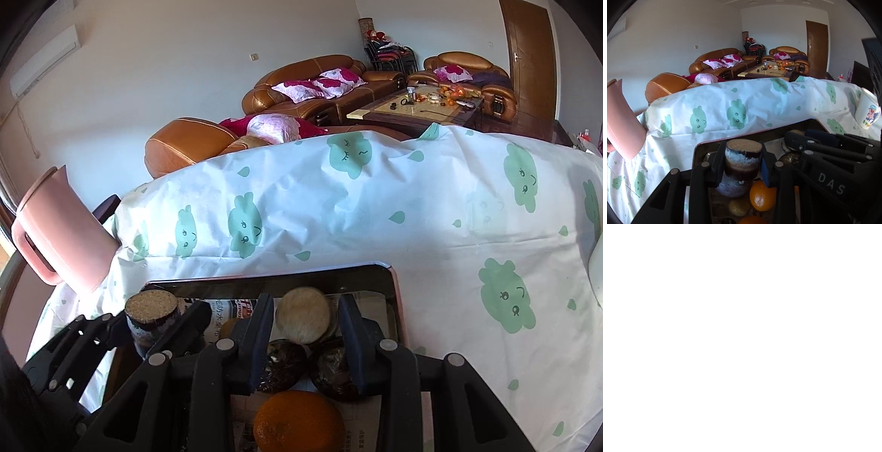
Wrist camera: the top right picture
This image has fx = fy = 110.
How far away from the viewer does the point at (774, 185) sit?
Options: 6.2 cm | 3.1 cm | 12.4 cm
6.2 cm
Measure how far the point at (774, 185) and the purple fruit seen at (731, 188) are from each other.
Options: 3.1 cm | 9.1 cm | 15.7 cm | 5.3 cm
5.3 cm
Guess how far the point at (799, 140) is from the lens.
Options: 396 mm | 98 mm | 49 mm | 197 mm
98 mm
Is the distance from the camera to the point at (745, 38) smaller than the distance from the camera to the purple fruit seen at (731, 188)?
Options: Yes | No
No
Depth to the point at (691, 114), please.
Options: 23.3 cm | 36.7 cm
23.3 cm
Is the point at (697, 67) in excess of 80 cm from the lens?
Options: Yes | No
Yes
